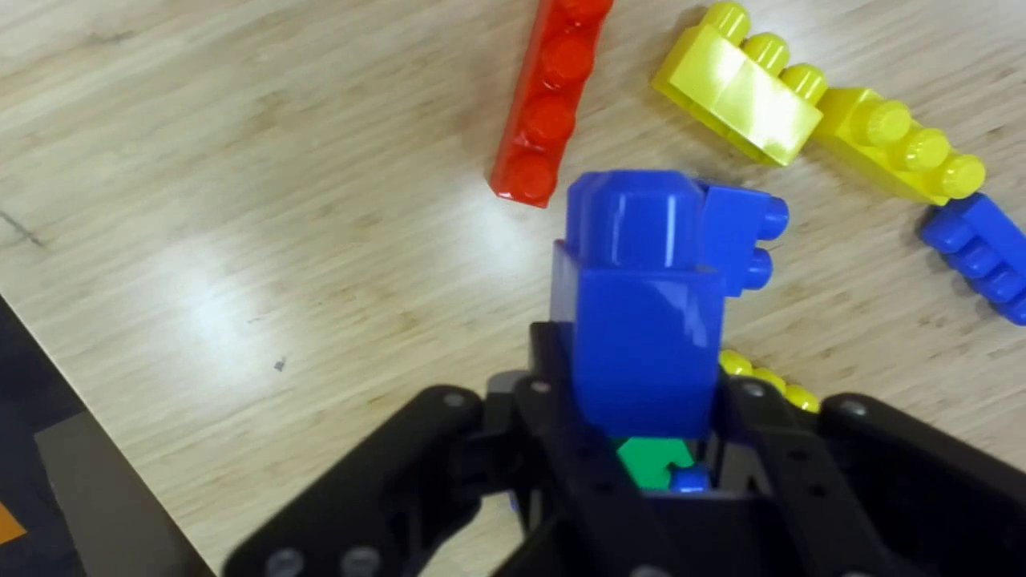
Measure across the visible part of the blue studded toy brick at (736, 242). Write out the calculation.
True size ≈ 6.3 cm
Edge pixels: (728, 296), (745, 189)
Size in pixels = √((745 - 728)² + (296 - 189)²) = 108 px
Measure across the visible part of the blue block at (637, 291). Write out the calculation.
True size ≈ 5.9 cm
Edge pixels: (634, 436), (641, 171)
Size in pixels = √((641 - 634)² + (436 - 171)²) = 265 px
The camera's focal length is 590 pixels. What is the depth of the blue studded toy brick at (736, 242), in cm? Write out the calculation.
Depth = focal length × true size / size in pixels = 590 × 6.3 / 108 = 34.4 cm
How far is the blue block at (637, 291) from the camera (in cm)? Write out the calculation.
Depth = focal length × true size / size in pixels = 590 × 5.9 / 265 = 13.1 cm
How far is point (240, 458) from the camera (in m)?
0.410
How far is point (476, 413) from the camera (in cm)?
12.2
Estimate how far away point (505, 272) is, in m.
0.392
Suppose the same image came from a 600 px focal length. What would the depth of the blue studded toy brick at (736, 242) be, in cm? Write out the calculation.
Depth = focal length × true size / size in pixels = 600 × 6.3 / 108 = 35.0 cm
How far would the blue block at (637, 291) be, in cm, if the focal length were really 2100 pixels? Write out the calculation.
Depth = focal length × true size / size in pixels = 2100 × 5.9 / 265 = 46.8 cm
